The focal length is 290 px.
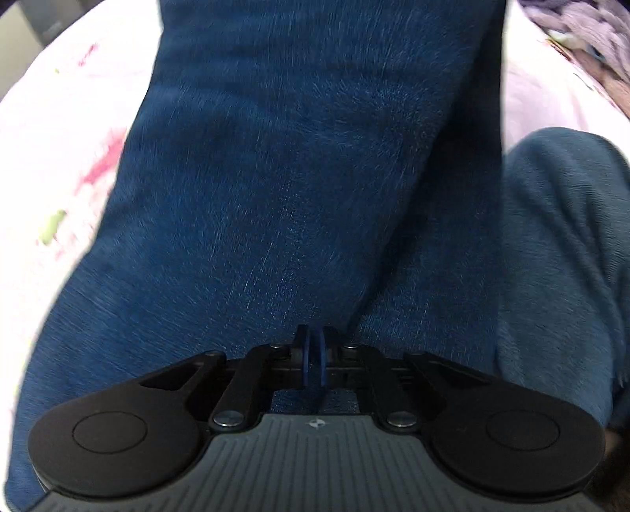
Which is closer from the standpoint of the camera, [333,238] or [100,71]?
[333,238]

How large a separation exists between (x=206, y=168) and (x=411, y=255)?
0.130 metres

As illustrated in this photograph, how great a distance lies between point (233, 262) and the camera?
0.505ft

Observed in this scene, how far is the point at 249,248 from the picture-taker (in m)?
0.152

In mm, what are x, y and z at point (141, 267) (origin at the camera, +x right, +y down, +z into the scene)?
(-112, 4, 163)

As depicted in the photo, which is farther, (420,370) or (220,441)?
(420,370)

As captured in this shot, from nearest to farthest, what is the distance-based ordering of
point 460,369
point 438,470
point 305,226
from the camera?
point 438,470, point 460,369, point 305,226

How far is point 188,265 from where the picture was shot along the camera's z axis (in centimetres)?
15.8

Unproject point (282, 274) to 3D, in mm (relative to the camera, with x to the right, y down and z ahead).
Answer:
(-18, 7, 153)

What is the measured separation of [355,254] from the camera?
15.1cm

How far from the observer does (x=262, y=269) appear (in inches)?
6.03

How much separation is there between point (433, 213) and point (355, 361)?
4.12 inches

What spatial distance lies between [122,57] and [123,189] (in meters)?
0.262

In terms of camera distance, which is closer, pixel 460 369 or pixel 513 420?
pixel 513 420

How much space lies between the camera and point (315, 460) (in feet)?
0.155

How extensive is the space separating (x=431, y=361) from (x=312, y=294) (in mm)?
77

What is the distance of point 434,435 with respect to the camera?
0.168 feet

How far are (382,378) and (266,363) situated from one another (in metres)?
0.037

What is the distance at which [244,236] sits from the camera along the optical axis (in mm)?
152

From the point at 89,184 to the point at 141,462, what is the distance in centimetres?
23.8

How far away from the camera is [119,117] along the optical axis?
8.05 inches

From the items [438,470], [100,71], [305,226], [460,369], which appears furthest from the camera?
[100,71]

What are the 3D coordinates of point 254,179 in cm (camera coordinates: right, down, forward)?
(-3.4, -4.4, 15.1)
